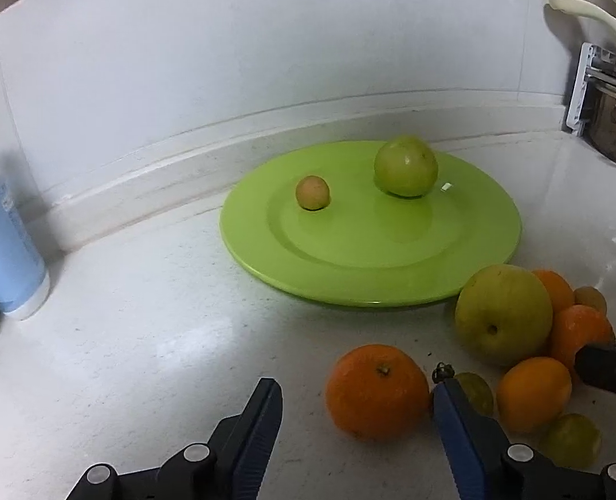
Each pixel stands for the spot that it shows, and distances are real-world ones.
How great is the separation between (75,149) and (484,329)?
1.101ft

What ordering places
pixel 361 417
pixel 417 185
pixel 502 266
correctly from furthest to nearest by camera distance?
1. pixel 417 185
2. pixel 502 266
3. pixel 361 417

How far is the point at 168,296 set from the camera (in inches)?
8.64

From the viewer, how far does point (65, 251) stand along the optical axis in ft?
0.935

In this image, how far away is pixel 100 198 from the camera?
0.278 metres

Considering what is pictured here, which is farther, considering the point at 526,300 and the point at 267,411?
the point at 526,300

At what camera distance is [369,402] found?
0.117 m

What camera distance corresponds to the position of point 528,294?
0.133m

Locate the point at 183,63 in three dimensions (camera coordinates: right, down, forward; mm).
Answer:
(-111, -161, 259)

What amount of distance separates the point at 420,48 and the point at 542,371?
13.55 inches

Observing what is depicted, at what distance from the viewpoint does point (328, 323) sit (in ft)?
0.618

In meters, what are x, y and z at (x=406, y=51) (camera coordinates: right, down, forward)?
(0.095, -0.216, 0.323)

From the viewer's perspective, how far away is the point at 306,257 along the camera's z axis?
0.221 meters

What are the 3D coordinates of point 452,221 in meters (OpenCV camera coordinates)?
(0.105, -0.023, 0.243)

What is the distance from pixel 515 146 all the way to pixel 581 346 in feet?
1.136

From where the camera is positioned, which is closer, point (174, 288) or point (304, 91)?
point (174, 288)

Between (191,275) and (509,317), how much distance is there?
196mm

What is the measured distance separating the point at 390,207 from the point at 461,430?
20.7 centimetres

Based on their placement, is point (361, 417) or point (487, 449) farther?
point (361, 417)

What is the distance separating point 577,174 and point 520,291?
0.318 m

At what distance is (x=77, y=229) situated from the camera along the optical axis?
0.920ft

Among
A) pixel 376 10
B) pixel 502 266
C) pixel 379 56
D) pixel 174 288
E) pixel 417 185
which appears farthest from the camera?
pixel 379 56

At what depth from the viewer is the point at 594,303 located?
0.480ft
